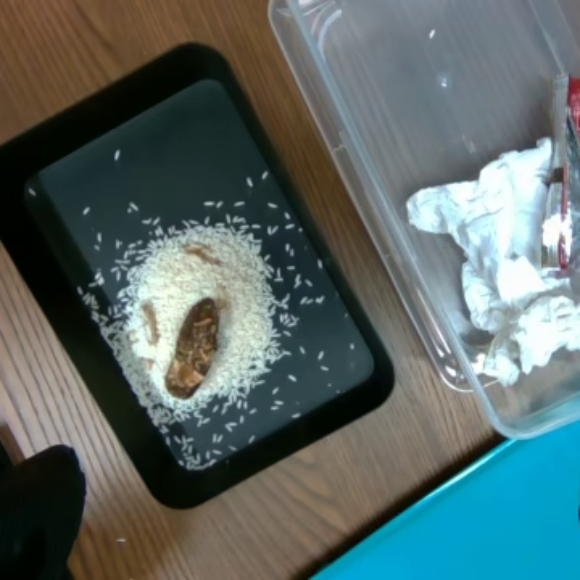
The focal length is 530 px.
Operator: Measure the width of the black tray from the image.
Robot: approx. 19.2 centimetres
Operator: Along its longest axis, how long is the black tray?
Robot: approx. 28.2 centimetres
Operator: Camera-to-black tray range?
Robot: approx. 36.8 centimetres
